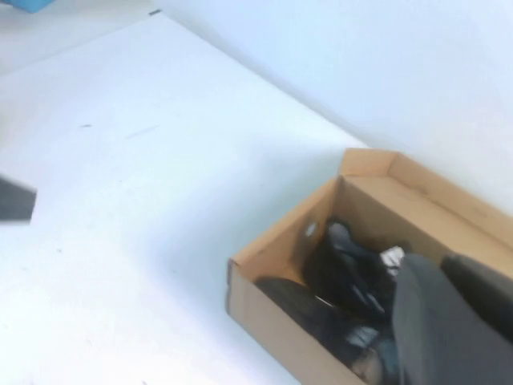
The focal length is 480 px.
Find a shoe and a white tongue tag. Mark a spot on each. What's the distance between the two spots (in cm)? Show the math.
Shoe: at (348, 274), depth ~ 63.0 cm
White tongue tag: at (393, 256), depth ~ 59.9 cm
Gap in the image plane ~ 5.6 cm
Depth gap = 63.0 - 59.9 = 3.1 cm
Distance = sqrt(gap in the image plane**2 + depth gap**2) = sqrt(5.6**2 + 3.1**2) = 6.4 cm
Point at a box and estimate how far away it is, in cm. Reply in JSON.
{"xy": [393, 200], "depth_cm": 67.9}
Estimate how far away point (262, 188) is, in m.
0.815
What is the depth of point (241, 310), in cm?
60.9
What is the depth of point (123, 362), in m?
0.602
